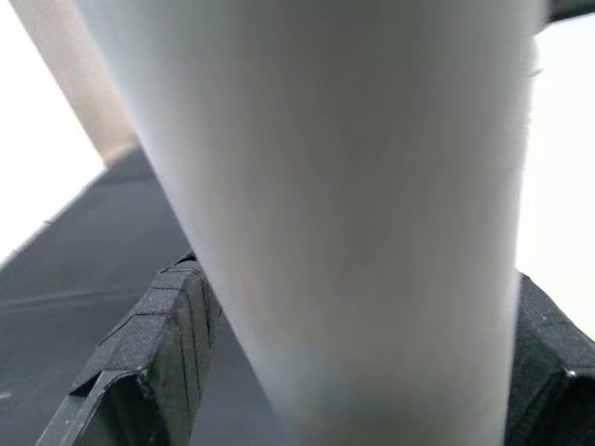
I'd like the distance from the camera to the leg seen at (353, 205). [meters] 0.043
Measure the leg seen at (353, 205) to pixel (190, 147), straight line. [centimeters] 2.2
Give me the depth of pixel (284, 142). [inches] 1.6
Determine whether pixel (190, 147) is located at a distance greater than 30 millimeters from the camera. Yes.
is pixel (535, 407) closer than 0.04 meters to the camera No.
